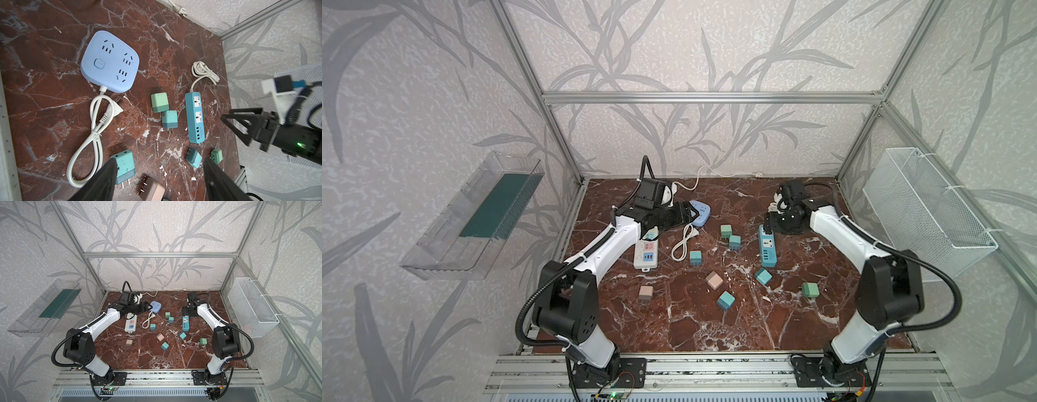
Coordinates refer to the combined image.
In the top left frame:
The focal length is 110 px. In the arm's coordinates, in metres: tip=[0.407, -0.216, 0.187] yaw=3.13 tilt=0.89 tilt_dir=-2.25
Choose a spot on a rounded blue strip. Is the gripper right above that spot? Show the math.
Rounded blue strip: pixel (110, 60)
Going straight down, the gripper lands at: (106, 141)
Gap right in the image ≈ -0.014 m (as if seen from straight overhead; perspective puts the point's pixel right of the landing spot)
Gap up in the image ≈ 0.144 m
Image right, in the arm's axes = (cos(yaw), sin(yaw)) = (cos(3.13), sin(3.13)) = (-1.000, 0.012)
Image up, in the arm's axes = (-sin(yaw), cos(yaw)) = (-0.012, -1.000)
Move = gap right * image right + gap up * image up = -0.014 * (-1.000, 0.012) + 0.144 * (-0.012, -1.000) = (0.012, -0.144) m
New position = tip + move = (0.407, -0.216) + (0.012, -0.144) = (0.419, -0.360) m
Distance to move = sqrt(0.012^2 + (-0.144)^2) = 0.144 m
Lined up (within 0.02 m)? 0.144 >= 0.02, so no
